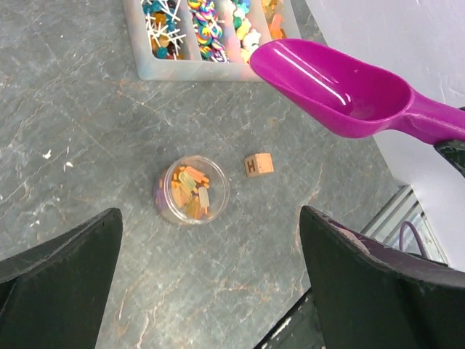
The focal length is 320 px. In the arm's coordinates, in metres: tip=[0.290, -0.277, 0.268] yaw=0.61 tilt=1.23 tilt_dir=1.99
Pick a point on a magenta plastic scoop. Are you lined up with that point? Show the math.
Magenta plastic scoop: at (361, 101)
Where the gripper would land if lowered vertically: (104, 248)
Gap right in the image ≈ 0.143 m
Gap up in the image ≈ 0.105 m
Image right, in the arm's axes = (cos(yaw), sin(yaw)) = (cos(0.61), sin(0.61)) = (0.820, 0.573)
Image up, in the arm's axes = (-sin(yaw), cos(yaw)) = (-0.573, 0.820)
Move = gap right · image right + gap up · image up = 0.143 · (0.820, 0.573) + 0.105 · (-0.573, 0.820) = (0.057, 0.168) m
Goal = tip + move = (0.290, -0.277) + (0.057, 0.168) = (0.347, -0.109) m
Distance to move = √(0.057² + 0.168²) = 0.177 m
Lined up (within 0.02 m)? 0.177 ≥ 0.02, so no
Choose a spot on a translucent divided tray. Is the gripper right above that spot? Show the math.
Translucent divided tray: at (189, 69)
Where the gripper would land if lowered vertically: (104, 248)
Gap right in the image ≈ 0.082 m
Gap up in the image ≈ 0.241 m
Image right, in the arm's axes = (cos(yaw), sin(yaw)) = (cos(0.61), sin(0.61)) = (0.820, 0.573)
Image up, in the arm's axes = (-sin(yaw), cos(yaw)) = (-0.573, 0.820)
Move = gap right · image right + gap up · image up = 0.082 · (0.820, 0.573) + 0.241 · (-0.573, 0.820) = (-0.071, 0.245) m
Goal = tip + move = (0.290, -0.277) + (-0.071, 0.245) = (0.219, -0.032) m
Distance to move = √((-0.071)² + 0.245²) = 0.255 m
Lined up (within 0.02 m)? 0.255 ≥ 0.02, so no
